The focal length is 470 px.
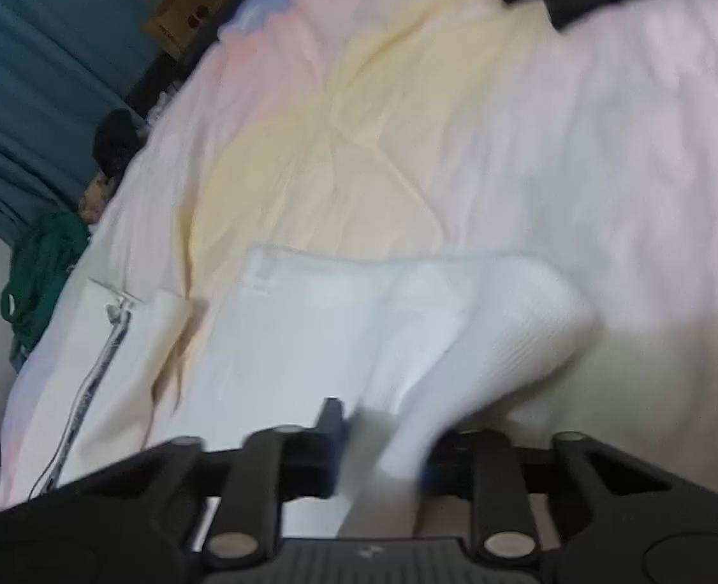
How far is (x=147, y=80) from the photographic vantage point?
56.67 inches

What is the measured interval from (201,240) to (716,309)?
0.37 m

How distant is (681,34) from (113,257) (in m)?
0.56

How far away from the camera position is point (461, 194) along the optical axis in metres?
0.23

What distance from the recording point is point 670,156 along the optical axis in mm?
160

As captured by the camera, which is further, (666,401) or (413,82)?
(413,82)

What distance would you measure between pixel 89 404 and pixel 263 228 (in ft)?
0.78

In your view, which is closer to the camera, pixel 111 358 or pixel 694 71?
pixel 694 71

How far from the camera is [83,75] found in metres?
1.34

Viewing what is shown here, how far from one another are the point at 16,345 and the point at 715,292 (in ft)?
5.47

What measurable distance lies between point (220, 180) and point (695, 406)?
0.40 m

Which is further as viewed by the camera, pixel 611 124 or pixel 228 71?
pixel 228 71

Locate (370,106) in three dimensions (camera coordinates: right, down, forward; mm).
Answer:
(8, -132, 321)

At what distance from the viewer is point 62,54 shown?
1269 millimetres

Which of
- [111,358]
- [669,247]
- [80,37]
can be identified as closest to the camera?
[669,247]

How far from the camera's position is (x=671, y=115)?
0.17 m

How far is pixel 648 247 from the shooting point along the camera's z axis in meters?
0.15

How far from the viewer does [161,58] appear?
4.825 ft

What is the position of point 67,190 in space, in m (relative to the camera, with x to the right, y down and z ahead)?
(-1.010, -0.353, 1.407)

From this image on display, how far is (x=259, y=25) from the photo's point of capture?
1.855ft

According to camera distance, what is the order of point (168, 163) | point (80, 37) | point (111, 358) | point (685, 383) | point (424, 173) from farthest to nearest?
point (80, 37)
point (168, 163)
point (111, 358)
point (424, 173)
point (685, 383)

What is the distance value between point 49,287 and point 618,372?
1333 mm

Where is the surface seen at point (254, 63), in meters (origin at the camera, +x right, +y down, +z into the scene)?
(-0.123, -0.264, 0.499)
